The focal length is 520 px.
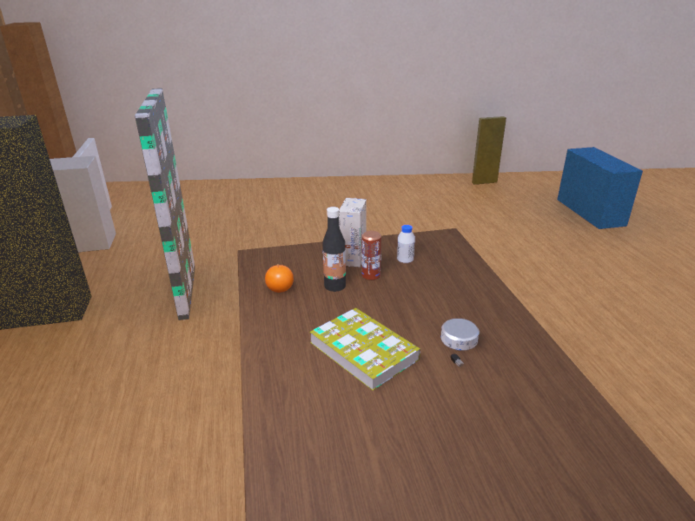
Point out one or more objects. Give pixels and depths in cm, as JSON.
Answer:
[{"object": "can", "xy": [371, 255], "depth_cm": 141.0}, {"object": "box", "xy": [353, 228], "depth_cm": 146.1}, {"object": "book", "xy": [365, 347], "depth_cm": 114.8}, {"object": "bottle", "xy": [406, 245], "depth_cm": 150.9}]

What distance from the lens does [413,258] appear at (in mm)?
1546

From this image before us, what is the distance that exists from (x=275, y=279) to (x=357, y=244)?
0.267 metres

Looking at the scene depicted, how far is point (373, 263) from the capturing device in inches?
56.02

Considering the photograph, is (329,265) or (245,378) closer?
(245,378)

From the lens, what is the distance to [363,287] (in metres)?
1.421

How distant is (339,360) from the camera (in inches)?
45.02

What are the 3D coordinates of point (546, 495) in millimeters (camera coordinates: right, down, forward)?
(332, 392, 859)

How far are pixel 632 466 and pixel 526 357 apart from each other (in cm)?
31.0

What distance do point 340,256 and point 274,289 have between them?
198 mm

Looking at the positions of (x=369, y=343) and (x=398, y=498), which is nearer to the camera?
(x=398, y=498)

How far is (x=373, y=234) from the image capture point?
140.9cm

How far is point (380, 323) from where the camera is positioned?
1.225m

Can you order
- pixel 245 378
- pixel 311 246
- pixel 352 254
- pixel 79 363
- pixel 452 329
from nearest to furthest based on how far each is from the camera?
pixel 245 378
pixel 452 329
pixel 352 254
pixel 311 246
pixel 79 363

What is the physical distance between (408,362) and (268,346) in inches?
12.94

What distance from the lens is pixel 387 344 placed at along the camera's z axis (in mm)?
1157

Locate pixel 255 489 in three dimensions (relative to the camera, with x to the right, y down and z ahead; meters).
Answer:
(-0.156, 0.389, 0.875)

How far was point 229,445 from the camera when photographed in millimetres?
1906
